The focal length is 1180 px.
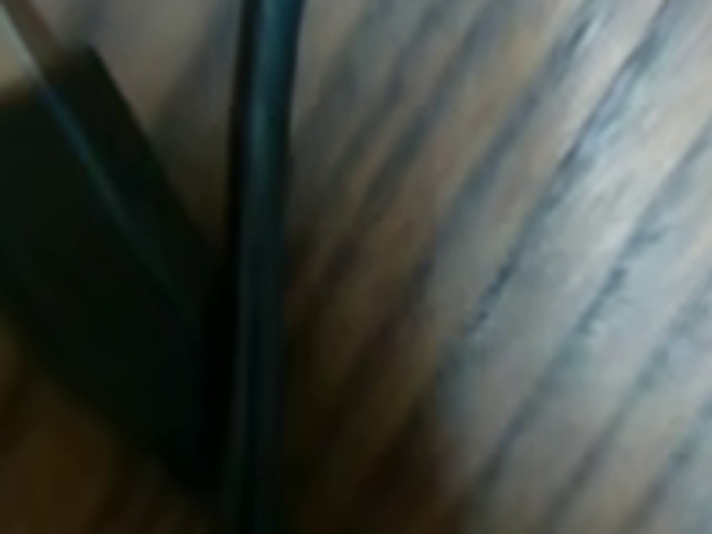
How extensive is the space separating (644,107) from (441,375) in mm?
29

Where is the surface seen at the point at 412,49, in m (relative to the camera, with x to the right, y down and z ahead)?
(0.005, -0.018, 0.102)

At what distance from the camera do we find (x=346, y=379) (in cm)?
10.6

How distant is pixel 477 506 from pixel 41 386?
1.59 inches

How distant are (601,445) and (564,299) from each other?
0.014 meters

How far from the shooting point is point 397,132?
10.3 cm

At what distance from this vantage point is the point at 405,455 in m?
0.107

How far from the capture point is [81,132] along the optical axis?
101mm

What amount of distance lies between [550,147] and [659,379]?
0.024 meters

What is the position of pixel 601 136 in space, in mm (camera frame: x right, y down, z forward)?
(21, -11, 103)

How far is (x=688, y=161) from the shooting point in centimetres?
10.4

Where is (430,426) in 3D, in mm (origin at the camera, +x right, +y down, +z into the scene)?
(7, 15, 107)

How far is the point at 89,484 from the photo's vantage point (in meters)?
0.106

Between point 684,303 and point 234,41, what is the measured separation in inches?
1.79

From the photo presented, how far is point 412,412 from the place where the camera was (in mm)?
106

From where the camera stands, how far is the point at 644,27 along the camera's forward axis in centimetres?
10.2

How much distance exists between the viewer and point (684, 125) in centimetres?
10.4
